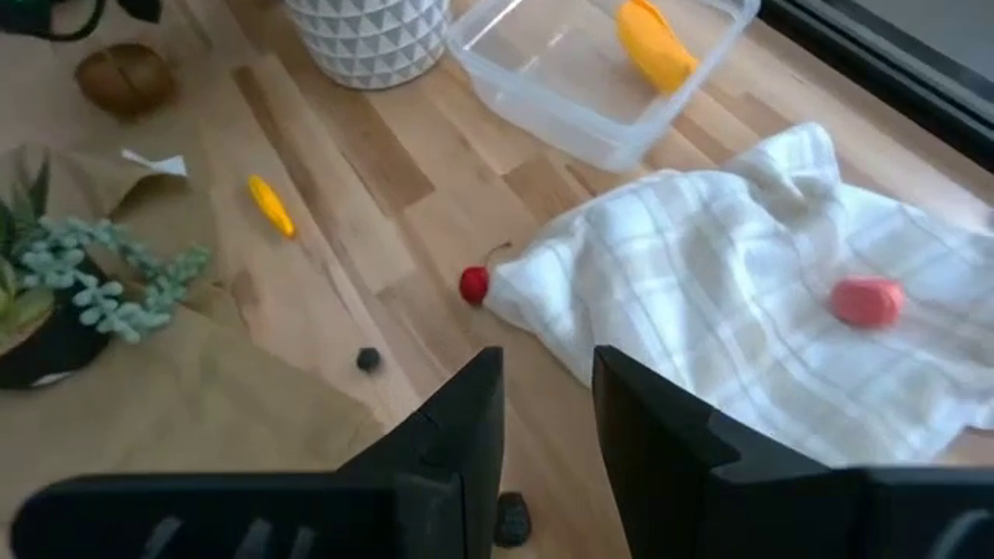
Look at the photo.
<question>Is the horizontal gap from the cloth at <685, 272> to the left edge bigger than half the image width?</question>
<answer>yes</answer>
<question>Answer true or false: in the wrist camera view, the gripper is to the right of the yellow toy banana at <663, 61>.</question>
<answer>false</answer>
<question>Suppose the yellow toy banana was accidentally set down in the red berry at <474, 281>'s spot. To return it, should it go right or left in this view?</question>
<answer>right</answer>
<question>Does the cloth at <685, 272> appear somewhere other than left of the photo's centre?</question>
<answer>yes</answer>
